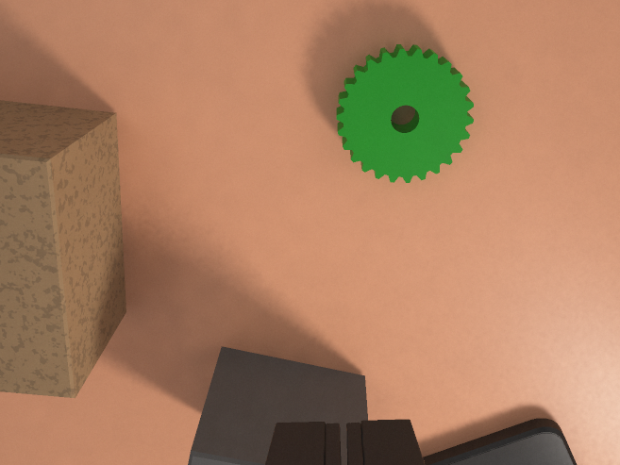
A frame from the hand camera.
Horizontally, the block at [267, 401] is offset from the gripper to the left.
The camera depth at the gear is 178 millimeters.
In the wrist camera view, aligning the jaws with the gear takes a move of 18 millimeters right and 36 millimeters up.
Projected onto the approach axis, the distance from the fingertips to the block at [267, 401] comes to 98 millimeters.
Checking pixel [33, 279] against pixel [69, 410], the one nearer my gripper is pixel [33, 279].
The distance separating pixel [386, 206] from the fingertips is 124 millimeters.
